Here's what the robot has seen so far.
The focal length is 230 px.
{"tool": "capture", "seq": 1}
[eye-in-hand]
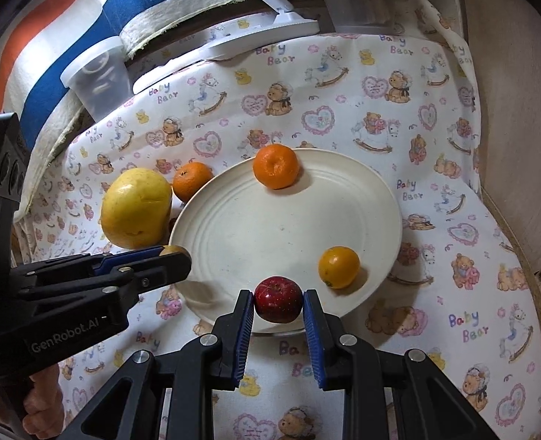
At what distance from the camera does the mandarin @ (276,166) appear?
21.4 centimetres

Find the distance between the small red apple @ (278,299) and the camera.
11.0 centimetres

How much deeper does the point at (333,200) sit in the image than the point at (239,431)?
10.6 centimetres

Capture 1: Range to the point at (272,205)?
22.2 centimetres

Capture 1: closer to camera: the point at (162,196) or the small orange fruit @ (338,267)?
the small orange fruit @ (338,267)

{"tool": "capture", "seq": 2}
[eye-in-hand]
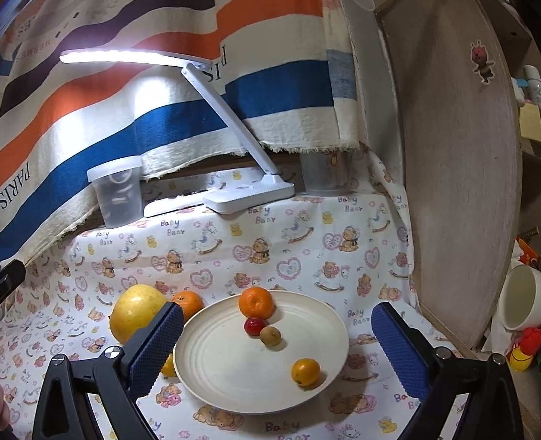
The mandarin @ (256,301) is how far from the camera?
27.8 centimetres

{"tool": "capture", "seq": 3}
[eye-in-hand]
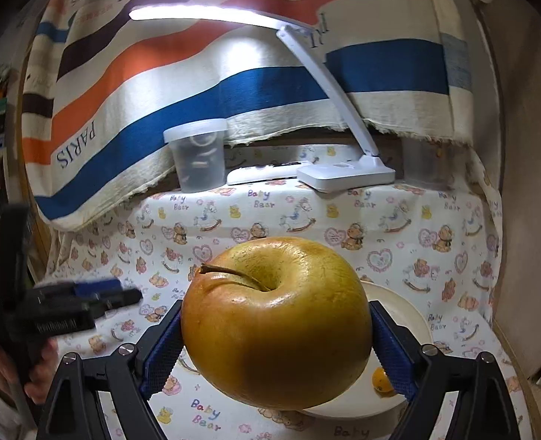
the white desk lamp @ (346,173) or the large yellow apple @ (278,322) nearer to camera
the large yellow apple

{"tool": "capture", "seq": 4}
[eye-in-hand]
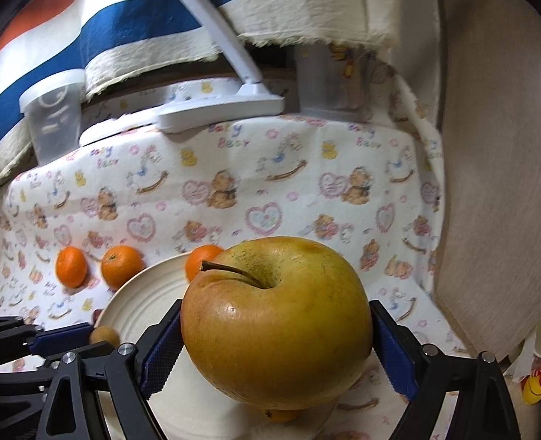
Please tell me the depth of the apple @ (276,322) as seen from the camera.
6.9 centimetres

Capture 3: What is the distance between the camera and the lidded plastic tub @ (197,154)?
31.8 centimetres

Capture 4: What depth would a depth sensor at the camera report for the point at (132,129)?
21.9 centimetres

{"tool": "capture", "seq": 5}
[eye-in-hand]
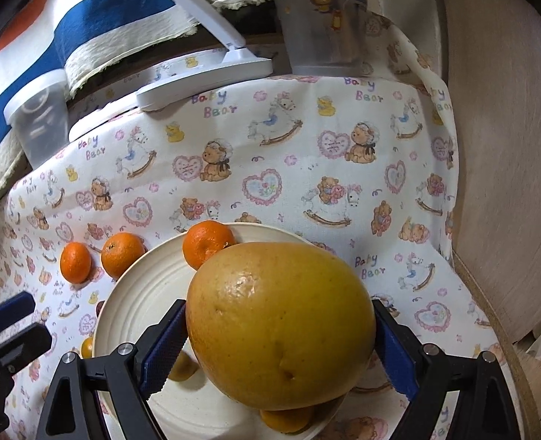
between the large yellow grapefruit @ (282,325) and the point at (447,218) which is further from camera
the point at (447,218)

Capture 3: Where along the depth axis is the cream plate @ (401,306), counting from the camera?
22.8 centimetres

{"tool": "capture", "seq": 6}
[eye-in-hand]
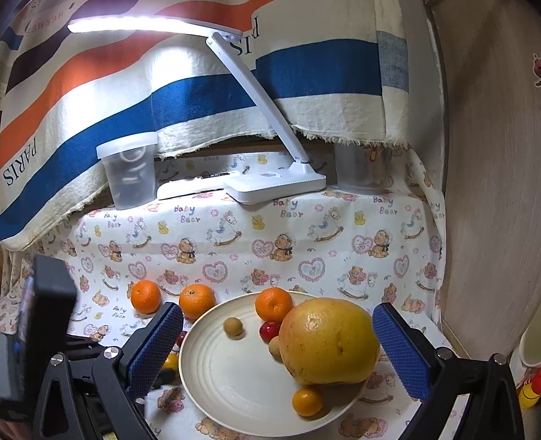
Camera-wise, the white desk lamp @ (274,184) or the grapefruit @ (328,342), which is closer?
the grapefruit

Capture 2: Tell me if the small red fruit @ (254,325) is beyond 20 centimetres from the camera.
yes

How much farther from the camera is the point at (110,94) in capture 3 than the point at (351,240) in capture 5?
7.6 centimetres

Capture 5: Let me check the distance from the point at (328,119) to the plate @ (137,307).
23.3 centimetres

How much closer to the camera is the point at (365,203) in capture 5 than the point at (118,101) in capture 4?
6.0 centimetres

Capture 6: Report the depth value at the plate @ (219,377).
18.7 centimetres

